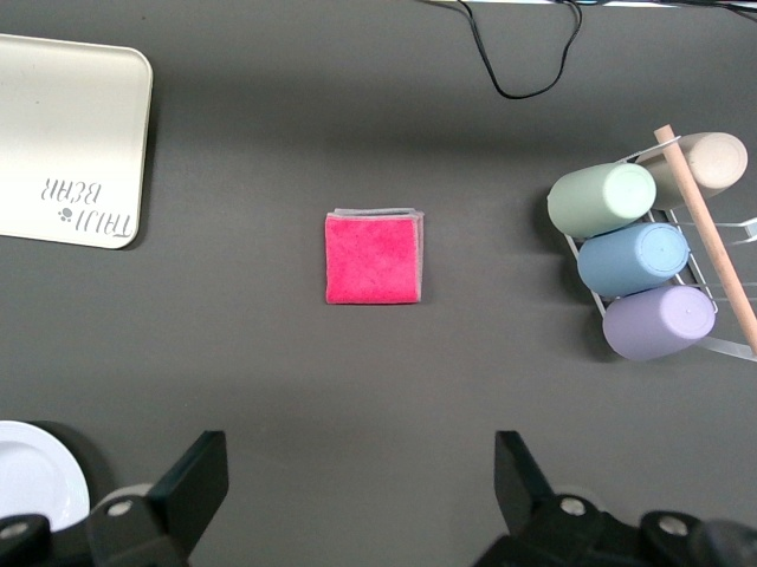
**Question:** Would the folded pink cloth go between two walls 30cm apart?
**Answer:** Yes.

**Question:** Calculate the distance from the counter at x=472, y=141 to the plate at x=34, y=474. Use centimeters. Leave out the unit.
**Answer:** 75.2

